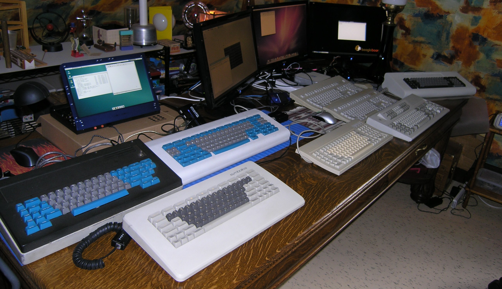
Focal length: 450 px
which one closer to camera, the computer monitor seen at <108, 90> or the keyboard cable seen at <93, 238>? The keyboard cable is nearer.
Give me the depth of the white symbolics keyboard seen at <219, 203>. 1.33 m or so.
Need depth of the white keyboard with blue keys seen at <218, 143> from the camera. It's about 1.60 m away.
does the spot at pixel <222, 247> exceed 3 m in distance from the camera no
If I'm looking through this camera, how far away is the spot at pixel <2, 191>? I'd say 1.27 m.
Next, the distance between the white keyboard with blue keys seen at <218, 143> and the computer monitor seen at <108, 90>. Looks like 0.49 m.
